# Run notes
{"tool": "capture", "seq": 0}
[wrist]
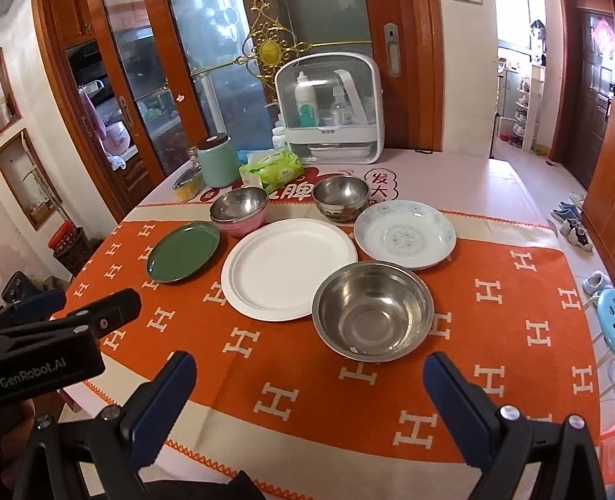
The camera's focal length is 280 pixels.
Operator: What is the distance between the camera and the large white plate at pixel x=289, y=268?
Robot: approx. 46.5cm
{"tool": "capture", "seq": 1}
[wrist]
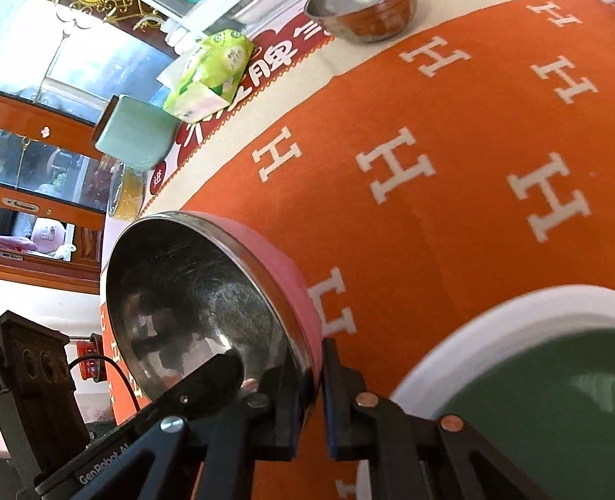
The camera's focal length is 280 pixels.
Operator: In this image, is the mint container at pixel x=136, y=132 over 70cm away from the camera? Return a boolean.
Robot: false
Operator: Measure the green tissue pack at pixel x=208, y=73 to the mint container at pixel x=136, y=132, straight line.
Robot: approx. 16.0cm
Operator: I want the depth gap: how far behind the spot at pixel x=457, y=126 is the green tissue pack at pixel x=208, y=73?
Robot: approx. 12.5cm
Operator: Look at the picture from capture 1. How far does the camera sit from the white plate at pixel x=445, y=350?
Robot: approx. 11.8cm
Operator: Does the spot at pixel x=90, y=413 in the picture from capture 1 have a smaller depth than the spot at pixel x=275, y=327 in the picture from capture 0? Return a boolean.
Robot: false
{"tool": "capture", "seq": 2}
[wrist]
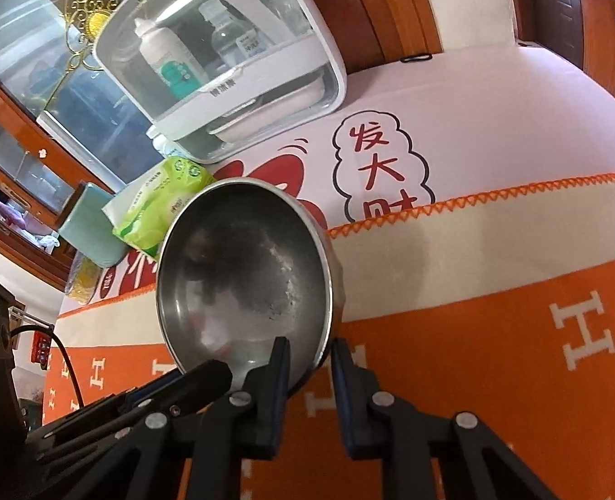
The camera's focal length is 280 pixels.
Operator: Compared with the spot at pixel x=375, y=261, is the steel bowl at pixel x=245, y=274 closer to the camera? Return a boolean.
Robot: true
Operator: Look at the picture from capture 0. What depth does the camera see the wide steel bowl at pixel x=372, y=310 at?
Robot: approx. 37.8cm
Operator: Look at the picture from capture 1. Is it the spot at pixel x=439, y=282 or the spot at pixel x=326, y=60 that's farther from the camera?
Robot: the spot at pixel x=326, y=60
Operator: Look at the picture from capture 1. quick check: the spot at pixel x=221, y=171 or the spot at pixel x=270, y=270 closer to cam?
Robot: the spot at pixel x=270, y=270
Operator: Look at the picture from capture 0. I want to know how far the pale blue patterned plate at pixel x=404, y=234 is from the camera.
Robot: approx. 47.5cm
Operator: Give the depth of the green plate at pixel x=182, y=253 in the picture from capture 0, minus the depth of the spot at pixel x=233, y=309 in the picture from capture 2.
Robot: 38.7cm
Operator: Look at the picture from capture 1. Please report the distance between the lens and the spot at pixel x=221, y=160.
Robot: approx. 29.5cm
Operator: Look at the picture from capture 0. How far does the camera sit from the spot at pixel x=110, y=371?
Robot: approx. 36.0cm
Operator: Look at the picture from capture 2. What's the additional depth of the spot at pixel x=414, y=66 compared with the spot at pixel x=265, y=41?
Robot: approx. 8.8cm
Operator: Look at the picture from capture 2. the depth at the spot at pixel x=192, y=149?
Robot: approx. 35.6cm
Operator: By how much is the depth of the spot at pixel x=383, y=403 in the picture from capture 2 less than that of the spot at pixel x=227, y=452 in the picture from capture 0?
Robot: 18.7cm
